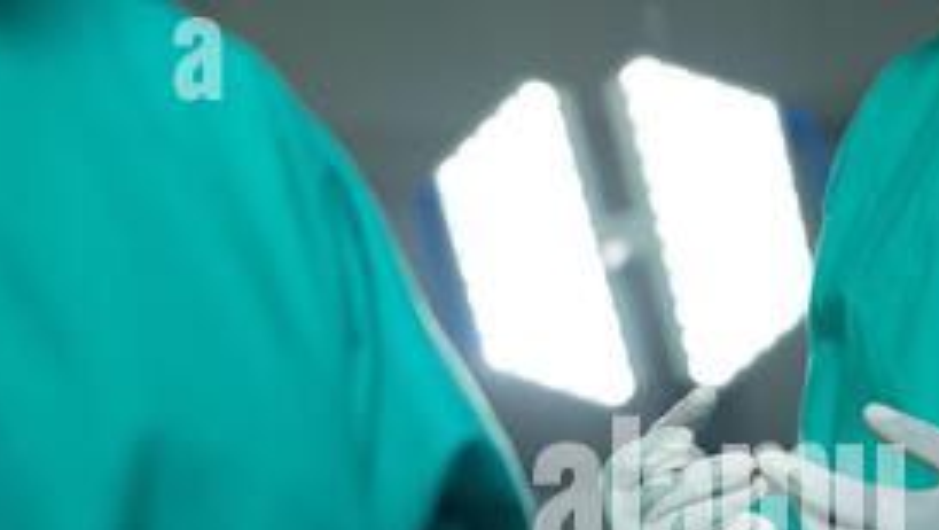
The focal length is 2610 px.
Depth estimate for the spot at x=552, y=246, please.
It's about 308 centimetres away.
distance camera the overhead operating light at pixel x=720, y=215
Its depth is about 296 centimetres.
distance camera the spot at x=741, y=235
294 centimetres, roughly.
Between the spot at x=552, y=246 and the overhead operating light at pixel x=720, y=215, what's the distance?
Just about 23 centimetres.
